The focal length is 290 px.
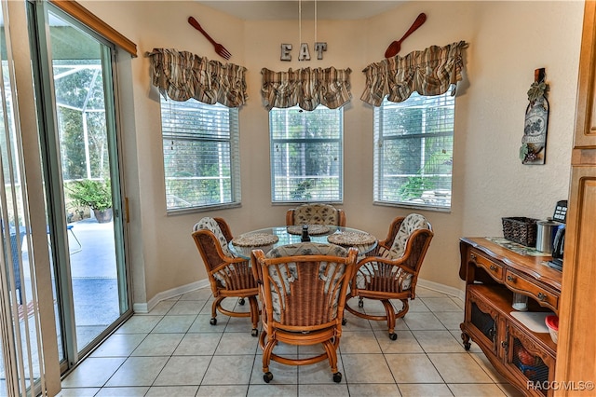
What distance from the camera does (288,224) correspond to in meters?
3.29

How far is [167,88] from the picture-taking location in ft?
9.10

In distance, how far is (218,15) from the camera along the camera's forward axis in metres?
3.23

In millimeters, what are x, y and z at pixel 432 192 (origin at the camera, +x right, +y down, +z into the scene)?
(1462, -66, 3172)

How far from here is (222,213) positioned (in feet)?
11.3

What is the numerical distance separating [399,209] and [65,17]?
11.0 ft

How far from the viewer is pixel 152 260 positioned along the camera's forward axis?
9.45 feet

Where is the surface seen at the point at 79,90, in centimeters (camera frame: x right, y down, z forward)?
(-166, -82, 222)

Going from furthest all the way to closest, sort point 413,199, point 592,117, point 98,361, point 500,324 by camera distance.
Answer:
point 413,199 → point 98,361 → point 500,324 → point 592,117

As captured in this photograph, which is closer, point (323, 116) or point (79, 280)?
point (79, 280)

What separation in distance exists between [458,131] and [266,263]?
7.94 feet

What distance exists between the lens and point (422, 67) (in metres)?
2.90

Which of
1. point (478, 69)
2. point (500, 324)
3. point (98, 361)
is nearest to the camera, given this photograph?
point (500, 324)

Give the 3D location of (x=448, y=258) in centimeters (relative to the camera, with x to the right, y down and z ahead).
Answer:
(159, 64, 309)

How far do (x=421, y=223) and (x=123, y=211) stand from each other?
2.57 metres

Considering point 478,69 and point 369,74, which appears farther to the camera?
point 369,74

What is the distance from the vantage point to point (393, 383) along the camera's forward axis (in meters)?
1.85

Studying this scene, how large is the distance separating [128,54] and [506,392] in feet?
12.3

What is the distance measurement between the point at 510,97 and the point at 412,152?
1071mm

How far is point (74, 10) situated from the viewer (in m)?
1.94

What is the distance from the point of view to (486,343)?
189cm

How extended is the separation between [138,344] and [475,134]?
11.2 ft

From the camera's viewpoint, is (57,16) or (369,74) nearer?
(57,16)
